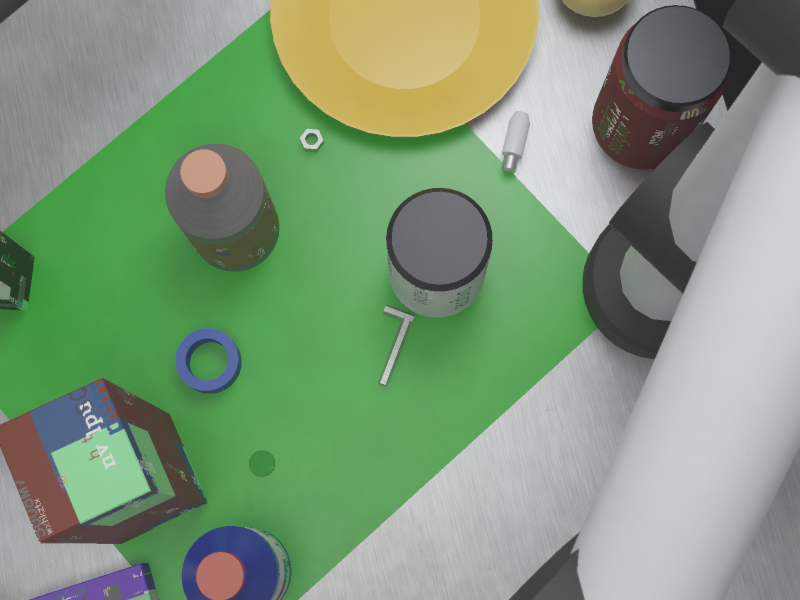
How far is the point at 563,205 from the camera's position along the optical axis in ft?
3.220

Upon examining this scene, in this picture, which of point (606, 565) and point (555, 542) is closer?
point (606, 565)

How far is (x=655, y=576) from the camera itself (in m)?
0.513

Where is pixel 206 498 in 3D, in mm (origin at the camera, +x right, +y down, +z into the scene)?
(-145, 149, 940)

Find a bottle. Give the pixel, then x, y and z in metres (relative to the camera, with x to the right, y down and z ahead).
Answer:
(222,206), at (-0.121, -0.064, 0.852)

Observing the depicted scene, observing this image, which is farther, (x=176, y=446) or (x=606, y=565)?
(x=176, y=446)

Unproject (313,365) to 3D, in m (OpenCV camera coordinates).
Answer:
(-0.066, 0.050, 0.959)

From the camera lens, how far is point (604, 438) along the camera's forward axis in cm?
94.6

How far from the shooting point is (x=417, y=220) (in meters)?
0.867

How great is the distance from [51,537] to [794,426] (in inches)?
17.26

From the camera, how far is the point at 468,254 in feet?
2.827

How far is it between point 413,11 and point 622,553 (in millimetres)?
601

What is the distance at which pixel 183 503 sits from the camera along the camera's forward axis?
2.849ft

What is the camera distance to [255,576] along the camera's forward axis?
81.7 cm

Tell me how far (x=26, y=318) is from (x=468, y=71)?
39.6 centimetres

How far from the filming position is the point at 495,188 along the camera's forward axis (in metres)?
0.984

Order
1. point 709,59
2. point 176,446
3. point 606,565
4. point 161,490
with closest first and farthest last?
point 606,565
point 161,490
point 709,59
point 176,446

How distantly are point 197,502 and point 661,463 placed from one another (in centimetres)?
47.8

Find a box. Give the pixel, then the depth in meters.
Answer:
[99, 466], 0.736 meters
